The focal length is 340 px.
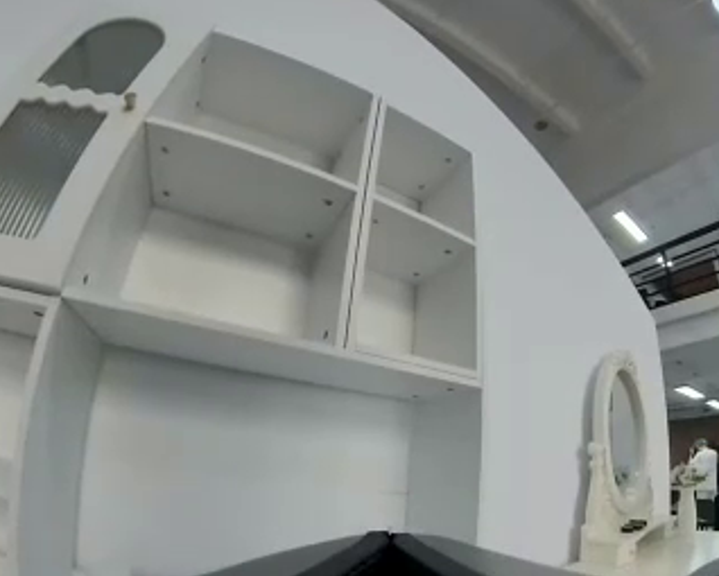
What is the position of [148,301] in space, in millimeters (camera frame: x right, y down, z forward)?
(-410, 10, 623)

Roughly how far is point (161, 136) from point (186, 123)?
0.263 m

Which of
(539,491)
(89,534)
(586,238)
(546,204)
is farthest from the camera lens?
(586,238)

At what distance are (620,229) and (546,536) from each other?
5.545 metres

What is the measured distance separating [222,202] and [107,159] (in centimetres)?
25.2

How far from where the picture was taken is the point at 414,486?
0.656m

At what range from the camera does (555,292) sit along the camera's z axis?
1.237 metres

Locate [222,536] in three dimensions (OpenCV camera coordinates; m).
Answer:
(-0.267, 0.441, 0.499)

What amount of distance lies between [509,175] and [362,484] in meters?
1.334

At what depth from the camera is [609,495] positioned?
34.98 inches

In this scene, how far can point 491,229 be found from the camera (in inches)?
45.62

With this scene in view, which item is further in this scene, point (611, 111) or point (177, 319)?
point (611, 111)

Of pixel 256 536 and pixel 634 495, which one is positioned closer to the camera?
pixel 256 536

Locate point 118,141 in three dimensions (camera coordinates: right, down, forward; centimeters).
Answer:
(-35.6, -23.6, 46.6)

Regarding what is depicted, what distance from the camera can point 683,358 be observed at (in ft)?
11.459

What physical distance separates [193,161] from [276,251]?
263 mm

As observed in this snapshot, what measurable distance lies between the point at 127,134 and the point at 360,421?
680 mm

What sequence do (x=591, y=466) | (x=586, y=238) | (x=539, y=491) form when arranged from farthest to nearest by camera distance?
(x=586, y=238), (x=591, y=466), (x=539, y=491)

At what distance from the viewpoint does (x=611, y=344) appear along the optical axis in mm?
1362

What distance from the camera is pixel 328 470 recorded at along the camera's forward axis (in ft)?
2.071

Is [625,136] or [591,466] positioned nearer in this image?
[591,466]

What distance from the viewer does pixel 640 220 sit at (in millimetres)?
4420

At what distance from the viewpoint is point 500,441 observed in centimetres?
82.7
